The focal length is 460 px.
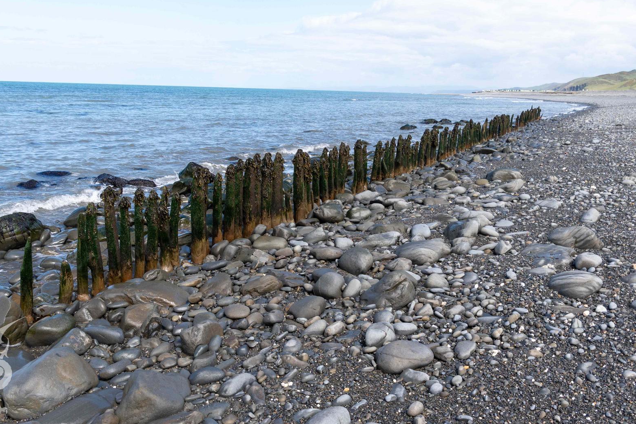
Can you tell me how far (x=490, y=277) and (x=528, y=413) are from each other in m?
2.49

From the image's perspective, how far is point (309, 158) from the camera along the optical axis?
9845 millimetres

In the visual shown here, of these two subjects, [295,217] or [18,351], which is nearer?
[18,351]

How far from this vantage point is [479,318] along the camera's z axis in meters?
4.88

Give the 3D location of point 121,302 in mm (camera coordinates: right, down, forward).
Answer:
(-2596, 1188, 5937)

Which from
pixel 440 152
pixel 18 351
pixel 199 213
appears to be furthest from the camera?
pixel 440 152

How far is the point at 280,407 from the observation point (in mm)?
3851

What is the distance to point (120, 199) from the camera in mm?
6694

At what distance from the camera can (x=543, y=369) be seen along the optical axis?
3984mm

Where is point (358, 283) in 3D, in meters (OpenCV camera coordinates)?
(0.51, 0.90, 5.83)

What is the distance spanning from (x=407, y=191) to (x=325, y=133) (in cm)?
1938

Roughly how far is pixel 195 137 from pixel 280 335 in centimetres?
2337

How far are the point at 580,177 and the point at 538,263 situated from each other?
6841 mm

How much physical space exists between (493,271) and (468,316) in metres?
1.29

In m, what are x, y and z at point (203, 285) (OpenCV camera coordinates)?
(-1.63, 1.05, 6.45)

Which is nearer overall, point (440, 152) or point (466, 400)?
point (466, 400)

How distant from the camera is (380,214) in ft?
31.7

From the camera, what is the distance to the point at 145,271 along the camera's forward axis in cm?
683

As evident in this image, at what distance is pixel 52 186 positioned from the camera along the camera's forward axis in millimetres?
13798

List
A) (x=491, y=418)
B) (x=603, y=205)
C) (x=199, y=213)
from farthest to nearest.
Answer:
(x=603, y=205) > (x=199, y=213) > (x=491, y=418)

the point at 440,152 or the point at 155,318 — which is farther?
the point at 440,152

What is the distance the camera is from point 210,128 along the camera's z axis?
32067 millimetres

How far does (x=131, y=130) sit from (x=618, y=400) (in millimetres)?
30276
